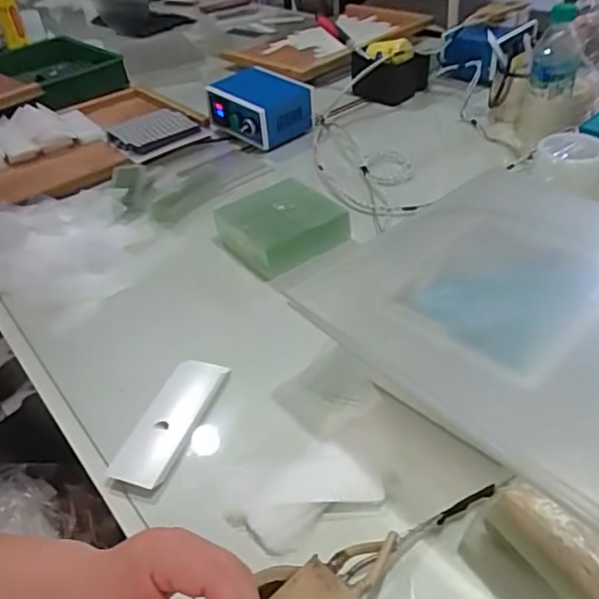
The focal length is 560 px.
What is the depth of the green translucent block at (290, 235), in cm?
80.1
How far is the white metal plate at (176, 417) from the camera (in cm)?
57.5
